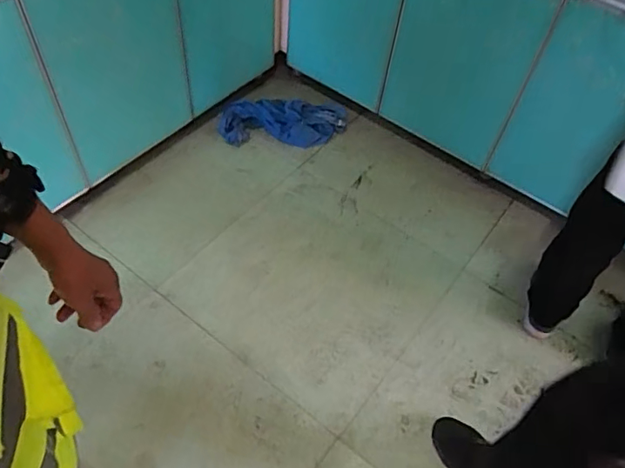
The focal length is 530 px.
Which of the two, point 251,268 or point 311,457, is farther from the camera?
point 251,268

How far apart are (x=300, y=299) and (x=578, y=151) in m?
0.875

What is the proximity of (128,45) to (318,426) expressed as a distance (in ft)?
3.846

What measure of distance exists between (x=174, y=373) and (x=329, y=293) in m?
0.451

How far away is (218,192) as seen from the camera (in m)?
1.716

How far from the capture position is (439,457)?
1.184m

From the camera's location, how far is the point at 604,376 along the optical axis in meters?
0.852

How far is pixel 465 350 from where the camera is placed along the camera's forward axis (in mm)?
1376

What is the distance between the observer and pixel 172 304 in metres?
1.376

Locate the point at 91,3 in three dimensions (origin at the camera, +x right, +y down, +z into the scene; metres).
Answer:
(-0.595, -0.620, 1.435)

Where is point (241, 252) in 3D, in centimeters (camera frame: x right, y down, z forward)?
(-20.4, 5.4, 153.2)

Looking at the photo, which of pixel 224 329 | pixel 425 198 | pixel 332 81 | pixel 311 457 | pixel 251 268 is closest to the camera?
pixel 311 457

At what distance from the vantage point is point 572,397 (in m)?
0.894

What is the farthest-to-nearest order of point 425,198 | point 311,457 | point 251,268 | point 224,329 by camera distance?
1. point 425,198
2. point 251,268
3. point 224,329
4. point 311,457

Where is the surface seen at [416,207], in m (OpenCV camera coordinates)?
(0.320, -0.082, 1.640)

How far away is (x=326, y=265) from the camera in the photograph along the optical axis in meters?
1.507

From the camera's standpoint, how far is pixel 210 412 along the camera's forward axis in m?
1.225

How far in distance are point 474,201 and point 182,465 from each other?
1.163 meters

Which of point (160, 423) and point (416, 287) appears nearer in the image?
point (160, 423)

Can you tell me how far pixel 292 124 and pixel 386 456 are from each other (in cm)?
109.4

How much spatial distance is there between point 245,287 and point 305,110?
0.691 metres

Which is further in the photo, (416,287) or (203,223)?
(203,223)

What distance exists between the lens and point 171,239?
5.116 feet
